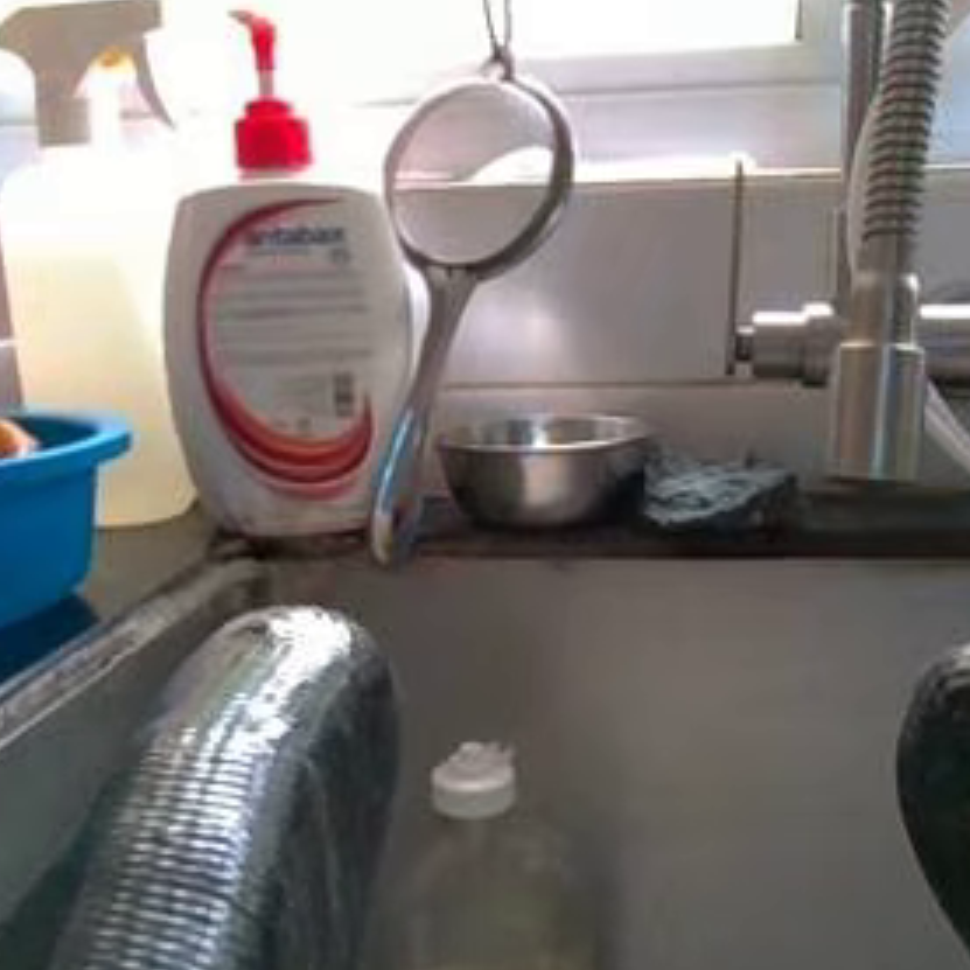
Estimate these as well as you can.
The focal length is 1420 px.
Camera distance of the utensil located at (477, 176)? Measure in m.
0.568

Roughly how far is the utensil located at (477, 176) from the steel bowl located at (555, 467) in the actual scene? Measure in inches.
4.9

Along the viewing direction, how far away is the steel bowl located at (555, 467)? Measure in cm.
54.5

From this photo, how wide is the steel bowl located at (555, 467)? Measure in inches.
3.0

